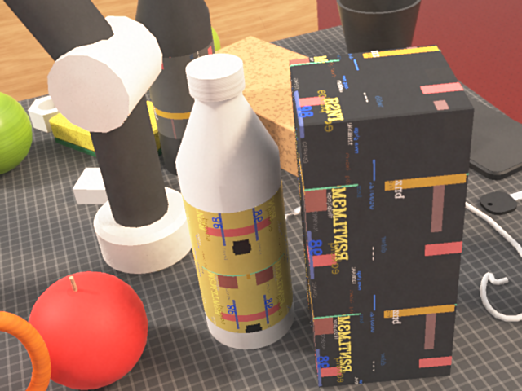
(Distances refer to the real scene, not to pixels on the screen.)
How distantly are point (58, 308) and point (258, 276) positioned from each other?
11.8 cm

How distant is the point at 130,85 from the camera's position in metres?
0.439

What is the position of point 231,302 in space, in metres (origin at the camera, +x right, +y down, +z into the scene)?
(-0.018, 0.066, 0.433)

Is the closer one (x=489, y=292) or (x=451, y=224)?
(x=451, y=224)

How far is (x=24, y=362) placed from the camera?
0.466m

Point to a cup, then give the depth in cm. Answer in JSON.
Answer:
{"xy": [378, 24], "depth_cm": 70.0}

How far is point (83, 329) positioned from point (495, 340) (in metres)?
0.251

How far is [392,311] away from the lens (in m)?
0.390

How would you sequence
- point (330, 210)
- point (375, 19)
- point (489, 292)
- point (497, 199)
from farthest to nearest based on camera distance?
point (375, 19) > point (497, 199) > point (489, 292) > point (330, 210)

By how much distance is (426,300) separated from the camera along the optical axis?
386 mm

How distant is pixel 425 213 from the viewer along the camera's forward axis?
351 millimetres

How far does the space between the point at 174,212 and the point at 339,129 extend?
0.758ft

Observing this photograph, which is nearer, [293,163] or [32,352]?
[32,352]

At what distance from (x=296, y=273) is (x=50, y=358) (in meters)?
0.183

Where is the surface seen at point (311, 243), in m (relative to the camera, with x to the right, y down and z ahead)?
(0.026, 0.024, 0.360)

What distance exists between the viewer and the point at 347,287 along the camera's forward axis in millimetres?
379

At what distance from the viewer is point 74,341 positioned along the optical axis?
402 millimetres

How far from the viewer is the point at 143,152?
0.485 meters
